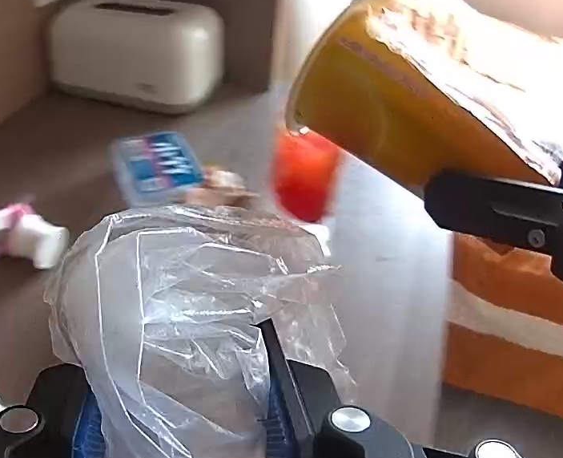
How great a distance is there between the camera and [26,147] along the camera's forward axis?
0.404 metres

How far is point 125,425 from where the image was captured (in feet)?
0.272

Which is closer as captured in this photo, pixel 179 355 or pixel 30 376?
pixel 179 355

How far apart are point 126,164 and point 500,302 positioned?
75.0 centimetres

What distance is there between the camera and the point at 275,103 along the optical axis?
20.50 inches

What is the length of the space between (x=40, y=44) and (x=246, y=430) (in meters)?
0.481

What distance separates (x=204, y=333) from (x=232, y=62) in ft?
1.567

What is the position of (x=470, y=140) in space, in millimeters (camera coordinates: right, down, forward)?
(57, -25, 138)

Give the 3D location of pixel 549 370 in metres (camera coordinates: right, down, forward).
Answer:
(0.594, 0.301, 0.926)

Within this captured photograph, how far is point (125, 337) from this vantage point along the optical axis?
0.085m

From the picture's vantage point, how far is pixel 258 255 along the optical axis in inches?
4.48

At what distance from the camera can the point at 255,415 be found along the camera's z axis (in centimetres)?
9.9

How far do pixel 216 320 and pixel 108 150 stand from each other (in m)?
0.357

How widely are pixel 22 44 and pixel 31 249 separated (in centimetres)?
25.4

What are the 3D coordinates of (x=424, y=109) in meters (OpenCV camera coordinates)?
(0.043, -0.034, 0.138)

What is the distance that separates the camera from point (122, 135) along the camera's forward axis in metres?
0.435

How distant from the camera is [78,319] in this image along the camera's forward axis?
83mm

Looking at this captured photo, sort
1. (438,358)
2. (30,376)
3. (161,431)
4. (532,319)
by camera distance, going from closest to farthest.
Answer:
(161,431) < (30,376) < (438,358) < (532,319)

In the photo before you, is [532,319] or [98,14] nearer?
[98,14]

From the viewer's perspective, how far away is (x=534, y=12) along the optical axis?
6.967 ft

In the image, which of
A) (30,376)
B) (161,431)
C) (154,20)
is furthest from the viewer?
(154,20)

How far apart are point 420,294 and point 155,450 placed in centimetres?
28.4

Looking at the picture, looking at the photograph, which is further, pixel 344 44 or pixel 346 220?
pixel 346 220
